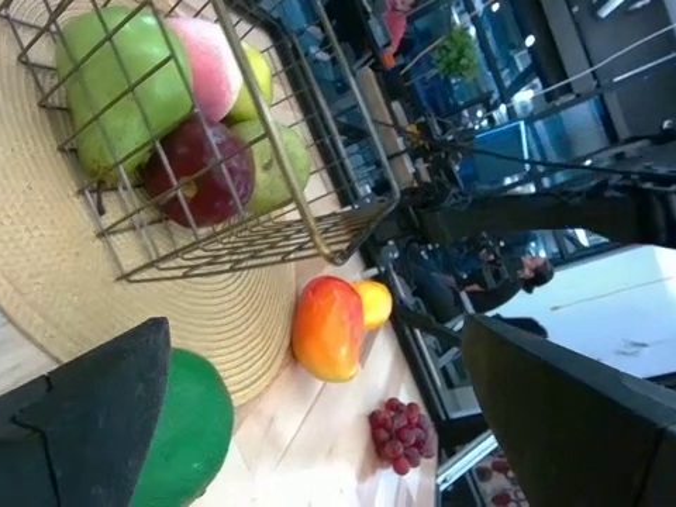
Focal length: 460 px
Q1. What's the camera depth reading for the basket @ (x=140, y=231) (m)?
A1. 0.285 meters

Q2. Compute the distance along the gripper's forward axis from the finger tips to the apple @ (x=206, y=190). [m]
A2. 0.179 meters

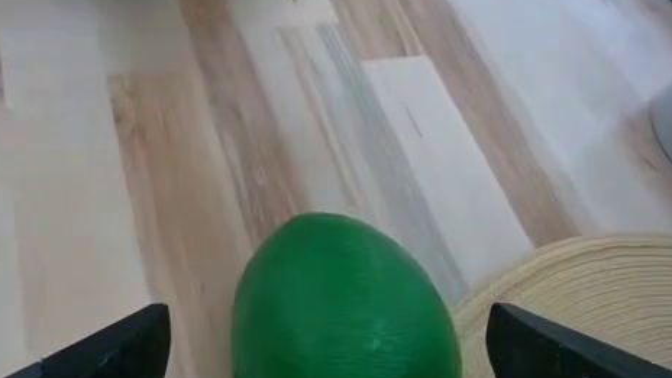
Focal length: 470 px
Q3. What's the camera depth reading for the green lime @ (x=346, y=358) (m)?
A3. 0.123 meters

